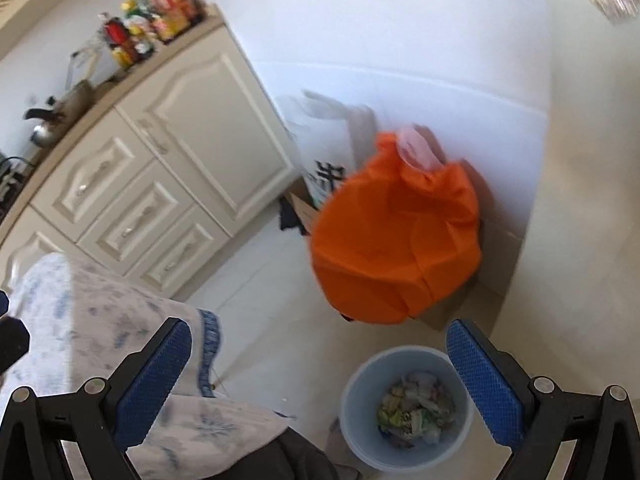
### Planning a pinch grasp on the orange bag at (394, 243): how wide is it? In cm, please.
Around 28.6 centimeters.

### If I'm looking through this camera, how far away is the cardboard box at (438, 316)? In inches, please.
Around 31.1 inches.

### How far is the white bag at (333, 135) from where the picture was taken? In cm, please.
Around 63.3 centimeters.

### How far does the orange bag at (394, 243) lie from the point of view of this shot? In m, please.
Around 0.576 meters.

